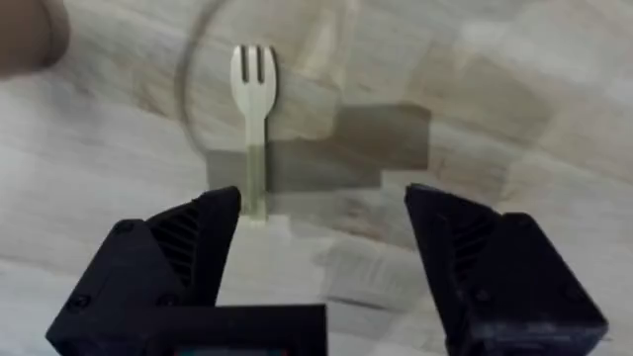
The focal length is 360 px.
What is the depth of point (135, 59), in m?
0.201
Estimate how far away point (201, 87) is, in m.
0.208
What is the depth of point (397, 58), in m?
0.205
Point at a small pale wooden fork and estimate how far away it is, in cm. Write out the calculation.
Position in the image: (253, 109)
Edges: (254, 45), (254, 221)
Apparent size = 221 − 45 = 176 px
Actual size ≈ 11.2 cm
Distance = focal length × actual size / apparent size = 360 × 11.2 / 176 = 22.9 cm
